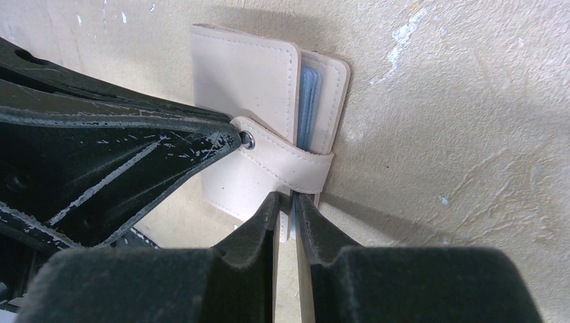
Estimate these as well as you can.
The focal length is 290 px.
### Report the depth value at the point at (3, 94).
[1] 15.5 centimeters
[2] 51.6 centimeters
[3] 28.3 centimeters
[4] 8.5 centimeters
4

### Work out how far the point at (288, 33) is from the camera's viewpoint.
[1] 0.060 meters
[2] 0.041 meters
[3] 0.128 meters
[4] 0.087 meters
3

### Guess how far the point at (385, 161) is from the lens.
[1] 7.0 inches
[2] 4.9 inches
2

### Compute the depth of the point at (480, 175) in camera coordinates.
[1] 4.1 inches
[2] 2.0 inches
1

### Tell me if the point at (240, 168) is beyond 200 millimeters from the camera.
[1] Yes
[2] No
2

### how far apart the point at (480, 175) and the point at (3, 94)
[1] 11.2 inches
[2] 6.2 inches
2

